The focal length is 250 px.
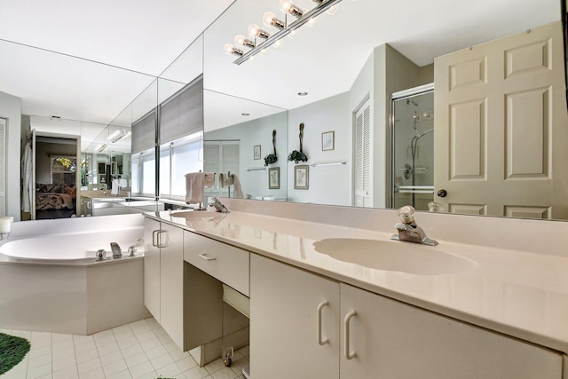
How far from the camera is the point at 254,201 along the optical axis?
1953 mm

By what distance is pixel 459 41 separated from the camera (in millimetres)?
955

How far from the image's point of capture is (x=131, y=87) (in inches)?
106

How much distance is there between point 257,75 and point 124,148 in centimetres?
184

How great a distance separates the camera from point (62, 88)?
2264 millimetres

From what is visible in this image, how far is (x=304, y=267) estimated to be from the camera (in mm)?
734

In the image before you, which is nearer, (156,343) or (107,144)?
(156,343)

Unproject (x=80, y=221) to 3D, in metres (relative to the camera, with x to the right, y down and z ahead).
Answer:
(-1.98, 0.31, 2.47)

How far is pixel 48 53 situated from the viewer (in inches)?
84.4

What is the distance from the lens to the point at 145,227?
2.08m

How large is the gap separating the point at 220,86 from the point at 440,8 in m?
1.76

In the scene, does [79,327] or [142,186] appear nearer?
[79,327]

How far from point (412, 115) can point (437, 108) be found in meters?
0.10

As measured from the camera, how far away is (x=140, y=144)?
2916 millimetres

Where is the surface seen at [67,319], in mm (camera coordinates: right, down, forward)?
(-1667, 1007, 1966)

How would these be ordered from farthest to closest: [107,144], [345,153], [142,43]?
[107,144] → [142,43] → [345,153]

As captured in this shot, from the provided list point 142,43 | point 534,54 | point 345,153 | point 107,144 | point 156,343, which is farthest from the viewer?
point 107,144

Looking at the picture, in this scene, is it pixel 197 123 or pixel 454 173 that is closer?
pixel 454 173

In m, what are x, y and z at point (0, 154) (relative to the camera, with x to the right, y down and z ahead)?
(-2.20, -0.27, 1.98)

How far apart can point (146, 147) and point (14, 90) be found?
1117 mm

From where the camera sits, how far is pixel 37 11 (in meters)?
1.78

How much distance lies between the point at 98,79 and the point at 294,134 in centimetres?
212

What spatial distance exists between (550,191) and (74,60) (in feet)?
10.8
